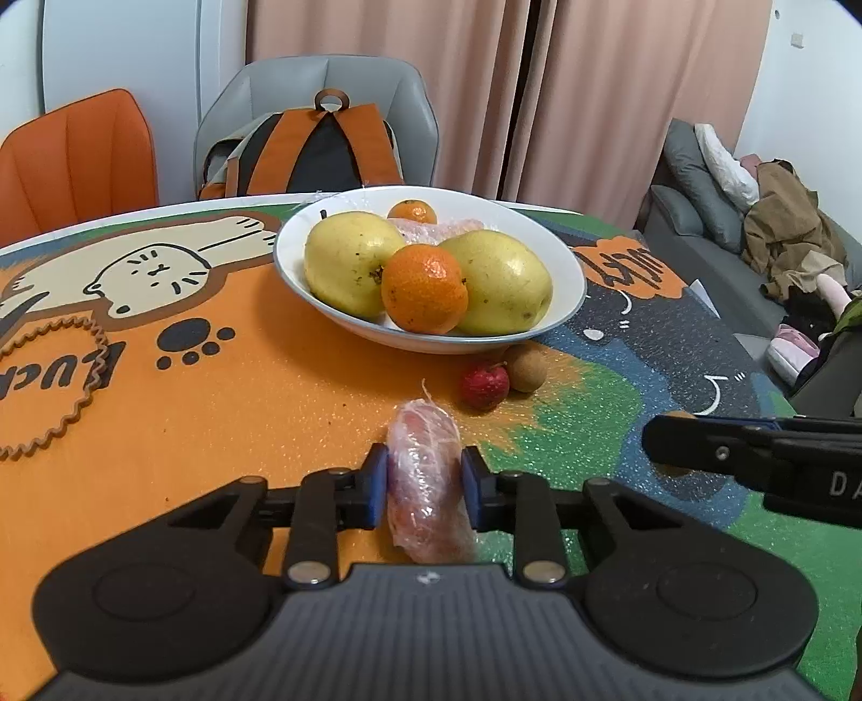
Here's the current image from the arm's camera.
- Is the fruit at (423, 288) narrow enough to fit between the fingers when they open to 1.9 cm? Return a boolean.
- false
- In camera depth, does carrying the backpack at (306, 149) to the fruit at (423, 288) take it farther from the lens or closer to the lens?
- closer
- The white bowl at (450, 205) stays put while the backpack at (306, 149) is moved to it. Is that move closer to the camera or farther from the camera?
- closer
